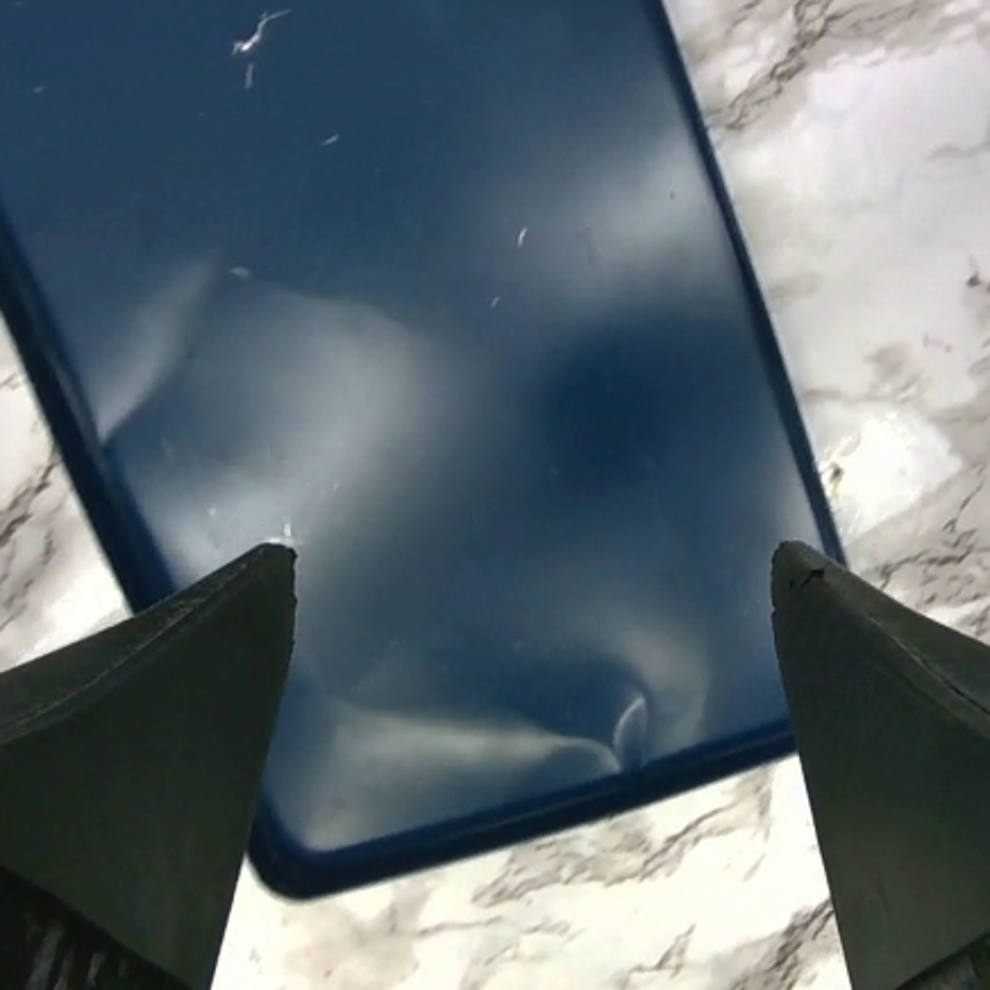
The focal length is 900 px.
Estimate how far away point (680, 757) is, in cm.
29.0
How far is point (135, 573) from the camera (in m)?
0.283
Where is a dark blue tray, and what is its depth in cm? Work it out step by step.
Location: (382, 287)
Edge pixels: (51, 417), (719, 186)
Size in the image = sqrt((719 - 51)**2 + (417 - 186)**2) = 707 px
Real size ~ 21.7 cm
Distance from the camera = focal length * real size / size in the image = 900 * 21.7 / 707 = 27.6 cm
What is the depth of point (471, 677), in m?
0.288
